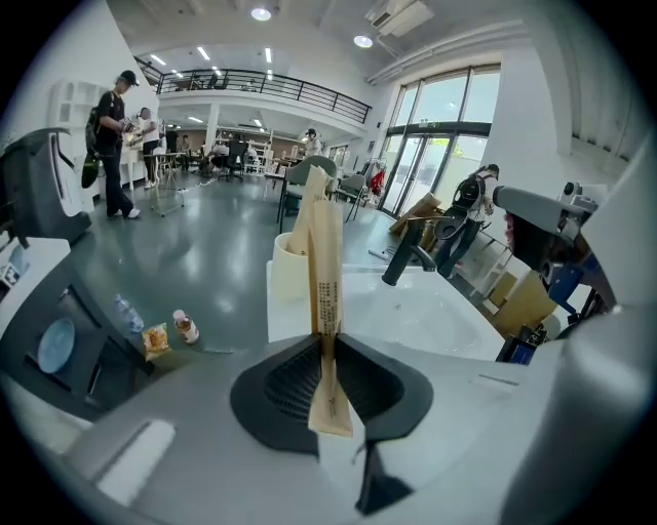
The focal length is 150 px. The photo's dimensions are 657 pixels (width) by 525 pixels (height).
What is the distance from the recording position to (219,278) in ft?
2.882

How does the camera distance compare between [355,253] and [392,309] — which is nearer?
[392,309]

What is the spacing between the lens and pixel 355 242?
188.7 cm

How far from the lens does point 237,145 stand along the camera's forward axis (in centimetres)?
283.5

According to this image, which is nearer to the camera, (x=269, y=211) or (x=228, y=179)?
(x=269, y=211)

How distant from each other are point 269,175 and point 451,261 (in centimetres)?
281.1

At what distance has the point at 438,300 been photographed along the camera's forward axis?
416mm

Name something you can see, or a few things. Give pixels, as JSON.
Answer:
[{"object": "paper-wrapped toothbrush", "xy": [325, 271]}]

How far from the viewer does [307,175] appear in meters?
1.198

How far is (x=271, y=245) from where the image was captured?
52.26 inches

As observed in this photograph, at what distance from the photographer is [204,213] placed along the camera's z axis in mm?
1528

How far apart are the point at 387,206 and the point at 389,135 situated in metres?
2.454

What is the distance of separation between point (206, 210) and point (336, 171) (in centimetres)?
164.4

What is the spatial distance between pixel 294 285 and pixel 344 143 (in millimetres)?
8029

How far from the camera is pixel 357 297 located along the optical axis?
1.098 ft

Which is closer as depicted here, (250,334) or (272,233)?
(250,334)

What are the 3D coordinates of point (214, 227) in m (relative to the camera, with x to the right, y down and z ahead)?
(-1.141, -0.313, 1.338)

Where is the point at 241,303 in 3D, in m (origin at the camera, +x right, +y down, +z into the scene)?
(-0.487, 0.255, 0.795)
